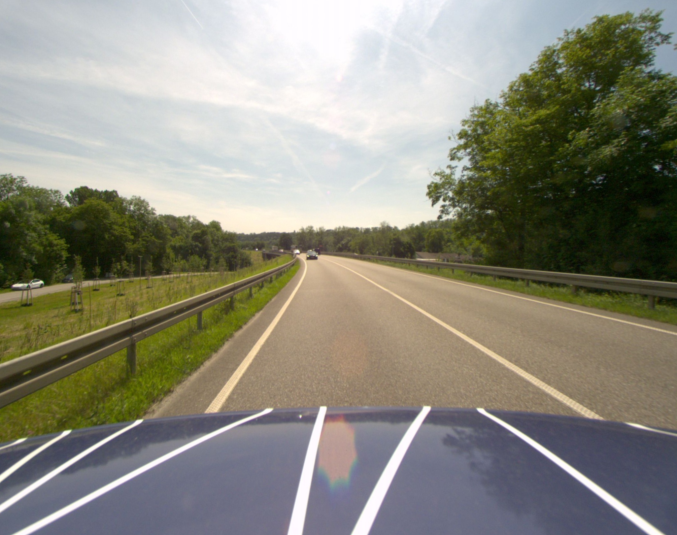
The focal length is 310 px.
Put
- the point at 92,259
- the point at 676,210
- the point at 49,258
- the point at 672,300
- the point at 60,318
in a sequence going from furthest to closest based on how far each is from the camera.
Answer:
the point at 92,259 > the point at 49,258 > the point at 60,318 > the point at 676,210 > the point at 672,300

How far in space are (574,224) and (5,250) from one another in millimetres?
67613

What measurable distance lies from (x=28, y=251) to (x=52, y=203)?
62.2 ft

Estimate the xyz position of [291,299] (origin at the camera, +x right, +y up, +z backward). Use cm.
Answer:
(-166, -109, -1058)

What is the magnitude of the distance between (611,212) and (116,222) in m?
81.1

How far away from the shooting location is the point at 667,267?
10007 millimetres

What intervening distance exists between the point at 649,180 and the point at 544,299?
261 inches

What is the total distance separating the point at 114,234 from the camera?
65266 millimetres

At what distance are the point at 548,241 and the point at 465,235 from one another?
33.0 ft

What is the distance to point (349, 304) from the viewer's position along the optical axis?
9353mm

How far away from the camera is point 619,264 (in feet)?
35.8

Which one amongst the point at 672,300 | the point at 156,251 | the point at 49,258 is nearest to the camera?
the point at 672,300

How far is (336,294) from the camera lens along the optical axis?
1149cm

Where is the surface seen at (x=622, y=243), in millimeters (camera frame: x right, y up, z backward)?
(9381, 816, -10650)

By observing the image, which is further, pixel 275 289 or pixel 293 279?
pixel 293 279

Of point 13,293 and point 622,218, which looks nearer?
point 622,218

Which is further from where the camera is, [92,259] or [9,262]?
[92,259]

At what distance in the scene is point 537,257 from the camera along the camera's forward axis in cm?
1486

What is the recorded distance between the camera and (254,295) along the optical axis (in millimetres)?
10318

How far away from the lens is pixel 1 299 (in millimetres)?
33987

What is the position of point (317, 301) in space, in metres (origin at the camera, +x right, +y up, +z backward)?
(-0.71, -1.11, -10.01)

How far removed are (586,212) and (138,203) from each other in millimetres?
89147

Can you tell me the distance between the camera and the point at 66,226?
6110cm
